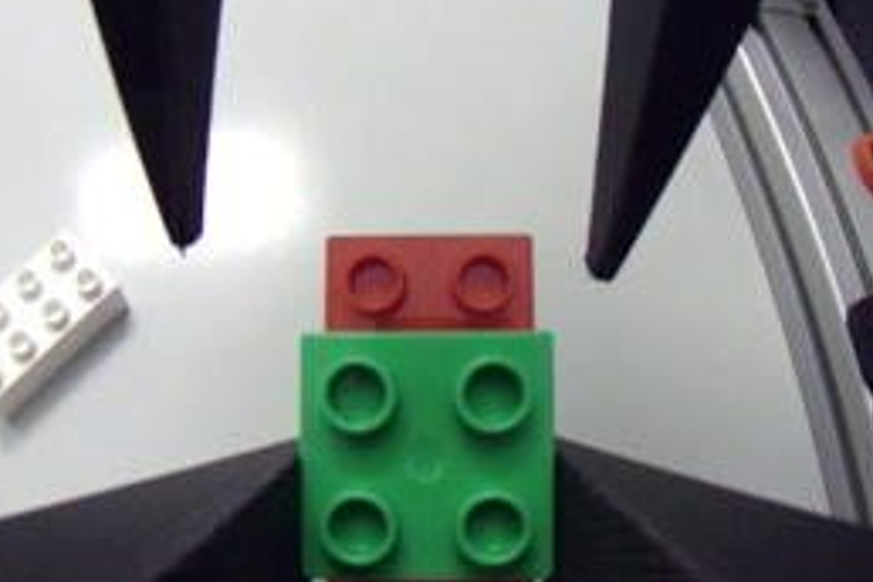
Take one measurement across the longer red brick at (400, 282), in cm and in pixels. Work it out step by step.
Actual size ≈ 3.3 cm
Edges: (323, 282), (532, 282)
Apparent size = 532 - 323 = 209 px
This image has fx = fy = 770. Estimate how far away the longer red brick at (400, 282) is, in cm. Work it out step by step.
Distance from the camera = focal length * actual size / apparent size = 770 * 3.3 / 209 = 12.2 cm
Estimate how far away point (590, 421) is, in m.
0.273
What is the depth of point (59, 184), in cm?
28.3
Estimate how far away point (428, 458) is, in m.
0.095
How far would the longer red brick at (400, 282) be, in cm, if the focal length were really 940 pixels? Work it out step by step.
Distance from the camera = focal length * actual size / apparent size = 940 * 3.3 / 209 = 14.8 cm
